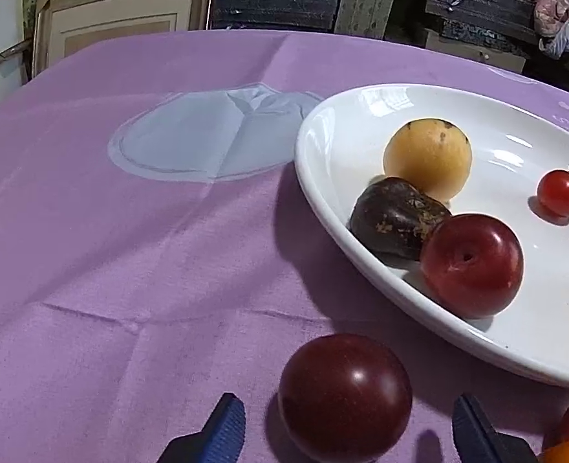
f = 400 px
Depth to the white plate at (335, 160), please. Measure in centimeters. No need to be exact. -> about 21cm
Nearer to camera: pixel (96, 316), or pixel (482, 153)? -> pixel (96, 316)
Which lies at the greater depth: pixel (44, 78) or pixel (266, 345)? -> pixel (44, 78)
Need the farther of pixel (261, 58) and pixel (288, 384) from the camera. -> pixel (261, 58)
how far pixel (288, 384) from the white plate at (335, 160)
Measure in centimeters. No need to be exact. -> about 13cm
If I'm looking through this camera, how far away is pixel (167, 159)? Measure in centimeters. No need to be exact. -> about 25cm
